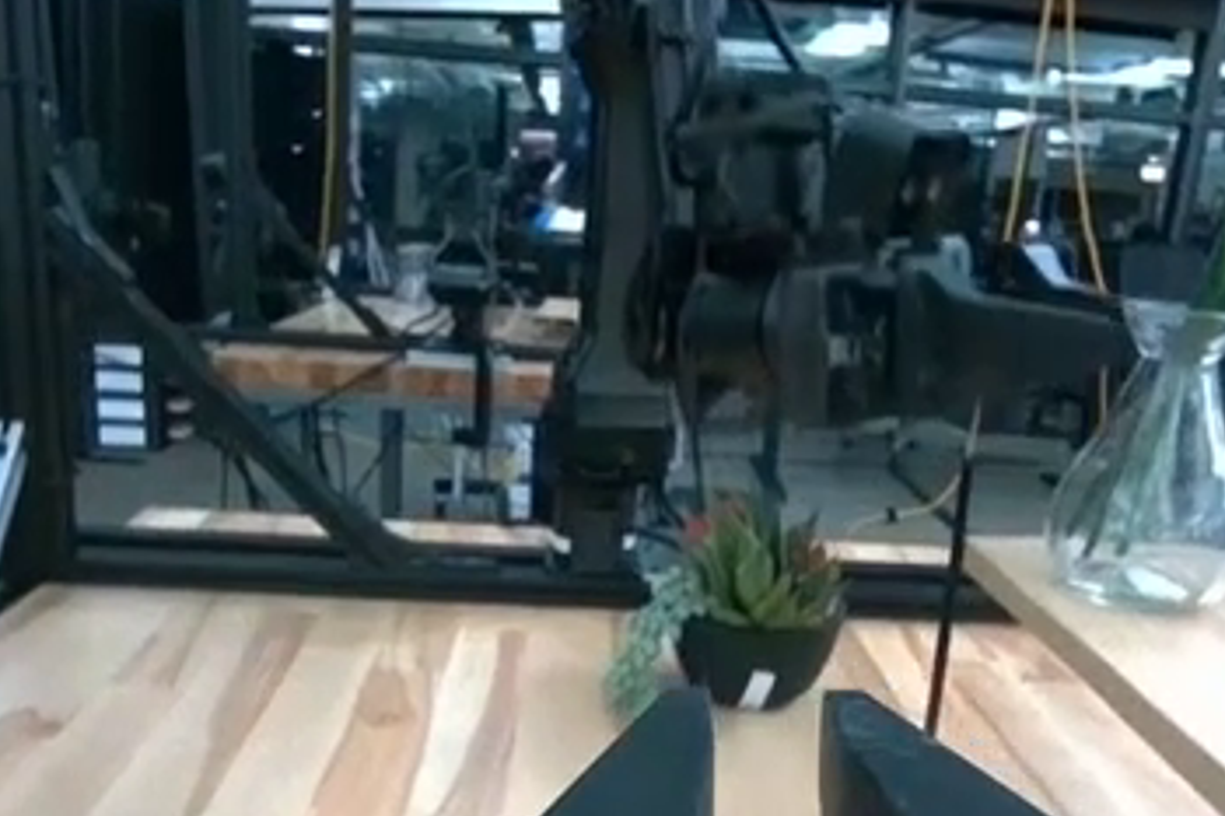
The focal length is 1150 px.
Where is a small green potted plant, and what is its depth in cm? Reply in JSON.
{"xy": [747, 600], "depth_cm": 59.7}
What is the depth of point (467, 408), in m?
1.66
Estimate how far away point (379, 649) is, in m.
0.68
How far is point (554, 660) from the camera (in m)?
0.68
